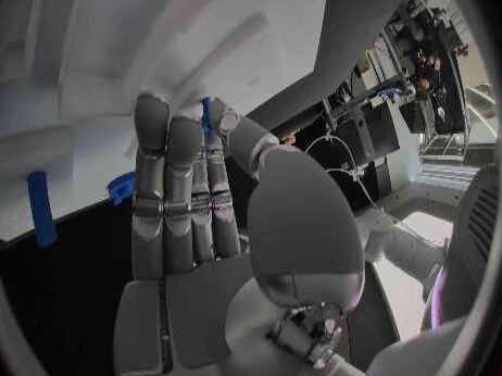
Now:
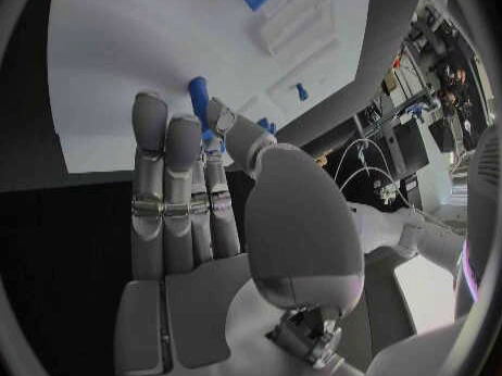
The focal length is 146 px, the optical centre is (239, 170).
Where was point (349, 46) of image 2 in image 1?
[296, 23]
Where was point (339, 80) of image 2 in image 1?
[289, 74]
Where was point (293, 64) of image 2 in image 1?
[181, 75]
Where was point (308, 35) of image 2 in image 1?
[176, 22]
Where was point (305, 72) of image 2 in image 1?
[211, 79]
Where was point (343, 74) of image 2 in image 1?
[295, 66]
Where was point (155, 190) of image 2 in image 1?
moved
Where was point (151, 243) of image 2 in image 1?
on the gripper
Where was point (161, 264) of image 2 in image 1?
on the gripper
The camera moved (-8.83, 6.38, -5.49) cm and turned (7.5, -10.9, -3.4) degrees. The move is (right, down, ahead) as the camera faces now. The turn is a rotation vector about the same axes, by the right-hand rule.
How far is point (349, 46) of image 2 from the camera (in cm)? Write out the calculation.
Same point in image 1: (296, 23)
Lens distortion: too large to triangulate
Estimated depth ≈ 14.0 cm
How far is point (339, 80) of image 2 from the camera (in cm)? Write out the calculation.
Same point in image 1: (289, 74)
Lens distortion: too large to triangulate
Estimated depth ≈ 22.2 cm
